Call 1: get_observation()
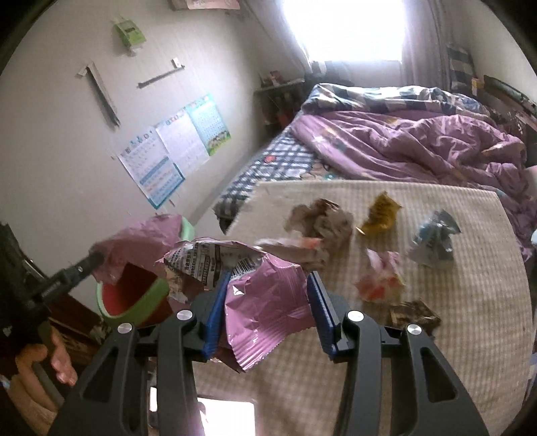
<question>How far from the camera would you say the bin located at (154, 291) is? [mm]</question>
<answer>229 mm</answer>
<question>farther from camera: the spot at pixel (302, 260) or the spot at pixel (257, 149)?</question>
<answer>The spot at pixel (257, 149)</answer>
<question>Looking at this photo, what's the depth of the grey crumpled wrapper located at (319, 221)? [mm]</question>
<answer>266 mm</answer>
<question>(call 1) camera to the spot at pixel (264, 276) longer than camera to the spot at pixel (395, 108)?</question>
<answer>No</answer>
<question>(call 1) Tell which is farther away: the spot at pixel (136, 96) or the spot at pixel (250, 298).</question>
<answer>The spot at pixel (136, 96)</answer>
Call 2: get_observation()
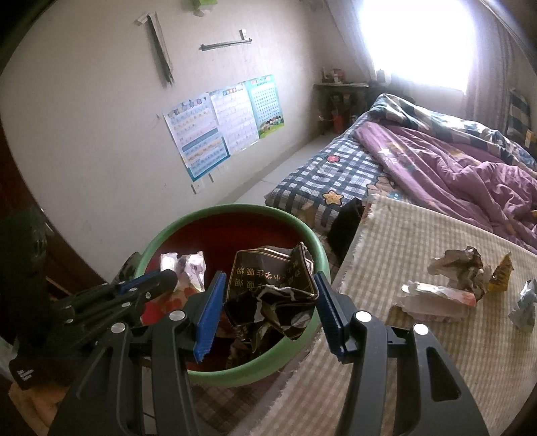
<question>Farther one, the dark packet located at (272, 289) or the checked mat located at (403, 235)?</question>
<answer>The checked mat</answer>
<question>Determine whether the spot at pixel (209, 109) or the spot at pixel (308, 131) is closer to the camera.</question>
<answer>The spot at pixel (209, 109)</answer>
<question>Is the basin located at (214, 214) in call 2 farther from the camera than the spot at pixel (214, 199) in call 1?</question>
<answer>No</answer>
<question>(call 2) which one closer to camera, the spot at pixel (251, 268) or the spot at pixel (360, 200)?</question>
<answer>The spot at pixel (251, 268)</answer>
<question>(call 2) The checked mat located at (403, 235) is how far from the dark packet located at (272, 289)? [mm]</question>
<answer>260 mm</answer>
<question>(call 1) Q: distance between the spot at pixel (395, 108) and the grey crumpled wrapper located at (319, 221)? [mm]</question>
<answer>1435 mm</answer>
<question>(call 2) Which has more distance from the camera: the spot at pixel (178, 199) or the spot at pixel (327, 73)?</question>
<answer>The spot at pixel (327, 73)</answer>
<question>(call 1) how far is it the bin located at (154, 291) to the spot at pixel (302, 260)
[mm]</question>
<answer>197 mm</answer>
